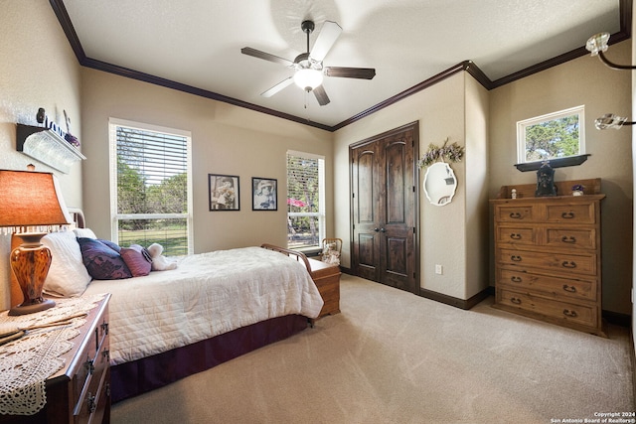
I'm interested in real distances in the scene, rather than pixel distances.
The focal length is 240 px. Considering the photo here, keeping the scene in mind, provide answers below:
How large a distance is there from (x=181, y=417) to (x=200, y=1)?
3.06 metres

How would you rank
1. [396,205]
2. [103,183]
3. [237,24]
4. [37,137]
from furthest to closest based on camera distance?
[396,205], [103,183], [237,24], [37,137]

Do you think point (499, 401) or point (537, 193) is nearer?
point (499, 401)

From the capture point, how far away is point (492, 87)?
337 centimetres

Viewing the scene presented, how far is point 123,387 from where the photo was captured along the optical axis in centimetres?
161

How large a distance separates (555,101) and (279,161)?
12.2 ft

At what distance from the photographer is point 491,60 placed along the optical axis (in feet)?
9.32

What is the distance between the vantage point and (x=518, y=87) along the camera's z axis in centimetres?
314

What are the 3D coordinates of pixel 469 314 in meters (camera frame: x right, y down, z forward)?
(1.75, 1.18, 2.80)

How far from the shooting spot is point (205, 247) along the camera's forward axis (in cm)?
341

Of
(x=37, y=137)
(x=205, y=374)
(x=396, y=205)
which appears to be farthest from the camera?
(x=396, y=205)

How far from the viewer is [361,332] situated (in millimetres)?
2430

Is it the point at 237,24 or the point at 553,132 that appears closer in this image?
the point at 237,24

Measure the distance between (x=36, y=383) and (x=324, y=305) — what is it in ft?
7.74

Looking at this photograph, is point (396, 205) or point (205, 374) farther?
point (396, 205)

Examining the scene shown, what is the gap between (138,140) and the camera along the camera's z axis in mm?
3018

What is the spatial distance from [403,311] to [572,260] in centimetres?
174

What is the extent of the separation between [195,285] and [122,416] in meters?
0.82

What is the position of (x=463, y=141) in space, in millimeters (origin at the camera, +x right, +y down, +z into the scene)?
(1759, -852, 2932)

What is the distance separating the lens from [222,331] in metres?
1.91

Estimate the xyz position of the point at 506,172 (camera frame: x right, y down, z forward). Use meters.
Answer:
(2.52, -0.53, 3.25)

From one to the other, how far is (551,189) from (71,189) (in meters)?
4.94

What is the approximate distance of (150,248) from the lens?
2.18 m
